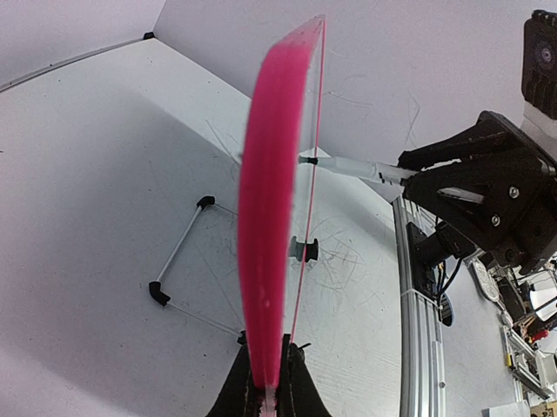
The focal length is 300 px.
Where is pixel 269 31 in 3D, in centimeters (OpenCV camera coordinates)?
(-0.4, -37.0, 56.7)

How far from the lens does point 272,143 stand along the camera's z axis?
0.038 m

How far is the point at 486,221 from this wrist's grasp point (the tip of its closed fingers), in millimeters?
143

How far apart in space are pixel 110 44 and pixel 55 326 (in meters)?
0.574

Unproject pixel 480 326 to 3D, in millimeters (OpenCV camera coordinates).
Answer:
(537, 316, 581)

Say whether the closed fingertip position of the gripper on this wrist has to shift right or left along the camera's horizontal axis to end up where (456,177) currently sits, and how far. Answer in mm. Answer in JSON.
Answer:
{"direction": "right", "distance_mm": 96}

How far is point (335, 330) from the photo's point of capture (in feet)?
1.163

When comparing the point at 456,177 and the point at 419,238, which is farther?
the point at 419,238

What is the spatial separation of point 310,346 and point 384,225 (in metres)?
0.366

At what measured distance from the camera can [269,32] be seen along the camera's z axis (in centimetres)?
56.8

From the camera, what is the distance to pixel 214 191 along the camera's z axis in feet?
1.308

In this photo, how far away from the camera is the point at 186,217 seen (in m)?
0.347

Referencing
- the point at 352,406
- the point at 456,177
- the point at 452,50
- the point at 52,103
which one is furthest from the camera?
the point at 452,50

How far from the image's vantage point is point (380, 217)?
24.23 inches

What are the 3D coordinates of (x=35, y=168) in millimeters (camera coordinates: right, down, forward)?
(-269, -39, 262)

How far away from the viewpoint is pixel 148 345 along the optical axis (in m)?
0.231

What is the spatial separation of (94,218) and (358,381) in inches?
14.43

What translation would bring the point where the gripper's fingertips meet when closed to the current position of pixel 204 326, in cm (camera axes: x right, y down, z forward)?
(-6.7, 7.1, 17.9)

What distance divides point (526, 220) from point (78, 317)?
13.46 inches

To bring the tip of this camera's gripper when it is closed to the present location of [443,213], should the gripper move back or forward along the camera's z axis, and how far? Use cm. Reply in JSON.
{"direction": "forward", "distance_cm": 5.2}

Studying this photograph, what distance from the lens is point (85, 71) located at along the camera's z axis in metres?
0.405

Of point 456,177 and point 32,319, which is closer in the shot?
point 456,177

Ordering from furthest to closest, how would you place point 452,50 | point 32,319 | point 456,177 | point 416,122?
point 416,122
point 452,50
point 32,319
point 456,177

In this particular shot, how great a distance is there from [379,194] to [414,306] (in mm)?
313

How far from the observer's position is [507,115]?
51.3 centimetres

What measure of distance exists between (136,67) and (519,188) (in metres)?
0.595

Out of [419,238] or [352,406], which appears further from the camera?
[419,238]
